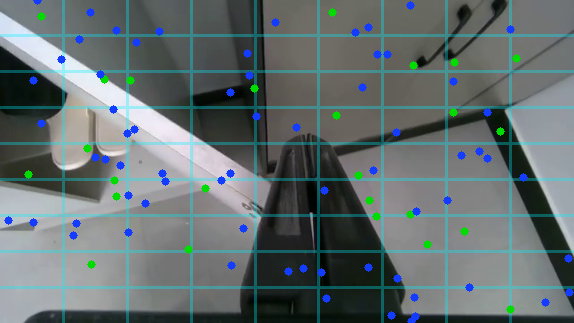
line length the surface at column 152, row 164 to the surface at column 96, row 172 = 14.3 cm
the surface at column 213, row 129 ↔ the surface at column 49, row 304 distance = 75.4 cm
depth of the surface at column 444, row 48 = 39.8 cm
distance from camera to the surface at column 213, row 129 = 107.7 cm
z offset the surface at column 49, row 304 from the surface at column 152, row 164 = 13.3 cm
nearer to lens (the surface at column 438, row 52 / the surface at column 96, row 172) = the surface at column 438, row 52
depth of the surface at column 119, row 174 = 76.6 cm
